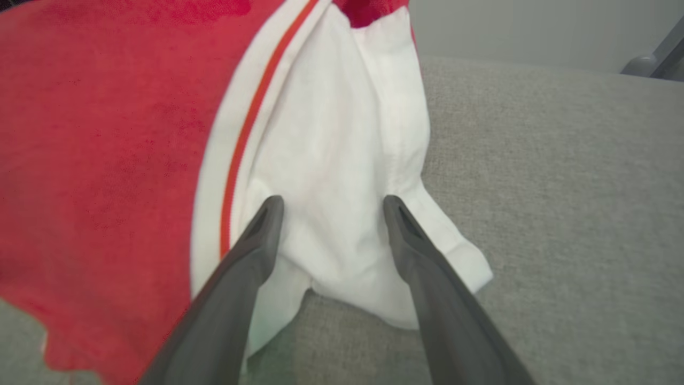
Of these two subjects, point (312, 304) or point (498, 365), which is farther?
point (312, 304)

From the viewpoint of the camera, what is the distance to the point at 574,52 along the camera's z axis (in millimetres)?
422

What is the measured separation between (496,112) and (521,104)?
0.02 meters

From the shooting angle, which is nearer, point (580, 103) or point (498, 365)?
point (498, 365)

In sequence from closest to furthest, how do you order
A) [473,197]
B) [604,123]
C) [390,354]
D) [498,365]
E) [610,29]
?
[498,365] → [390,354] → [473,197] → [604,123] → [610,29]

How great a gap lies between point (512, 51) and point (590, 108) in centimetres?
39.7

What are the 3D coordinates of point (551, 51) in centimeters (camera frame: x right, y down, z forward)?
(36.3, -26.7, 43.1)

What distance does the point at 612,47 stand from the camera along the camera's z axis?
0.40 meters

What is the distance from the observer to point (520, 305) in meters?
0.09

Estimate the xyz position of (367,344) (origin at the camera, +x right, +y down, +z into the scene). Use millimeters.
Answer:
(8, 49, 89)

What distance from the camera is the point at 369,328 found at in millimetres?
92

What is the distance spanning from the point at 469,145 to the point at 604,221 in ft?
0.22

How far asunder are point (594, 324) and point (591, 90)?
0.512 feet

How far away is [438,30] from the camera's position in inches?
17.53

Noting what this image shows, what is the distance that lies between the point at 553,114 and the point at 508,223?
0.294ft

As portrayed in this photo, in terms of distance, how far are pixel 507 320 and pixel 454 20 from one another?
51.2 centimetres

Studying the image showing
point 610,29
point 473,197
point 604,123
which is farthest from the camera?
point 610,29

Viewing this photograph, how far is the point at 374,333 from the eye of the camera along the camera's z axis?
9.1 cm

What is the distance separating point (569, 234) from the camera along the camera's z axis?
0.342 feet

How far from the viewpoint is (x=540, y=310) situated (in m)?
0.09

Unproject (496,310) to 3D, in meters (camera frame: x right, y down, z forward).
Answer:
(0.054, 0.038, 0.091)

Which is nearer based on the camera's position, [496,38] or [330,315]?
[330,315]

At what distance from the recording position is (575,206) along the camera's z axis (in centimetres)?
11.2
